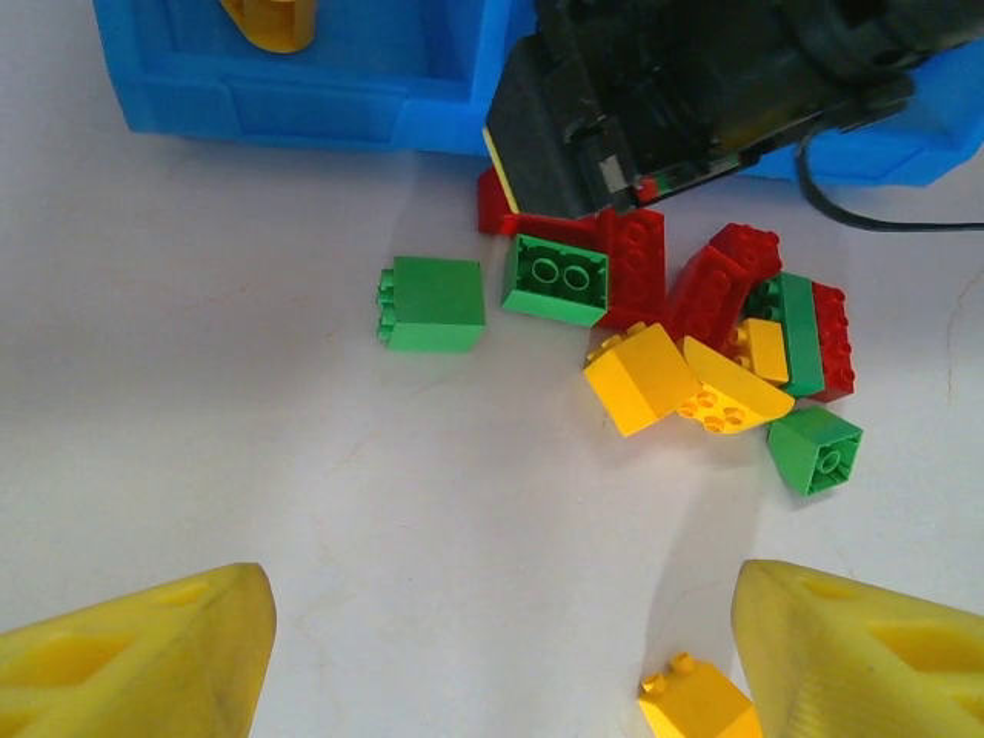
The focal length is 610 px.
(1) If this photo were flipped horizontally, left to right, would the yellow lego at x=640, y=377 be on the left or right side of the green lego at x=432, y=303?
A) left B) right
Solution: A
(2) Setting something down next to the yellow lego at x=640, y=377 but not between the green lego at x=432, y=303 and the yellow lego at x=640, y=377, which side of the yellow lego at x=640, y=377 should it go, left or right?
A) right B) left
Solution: A
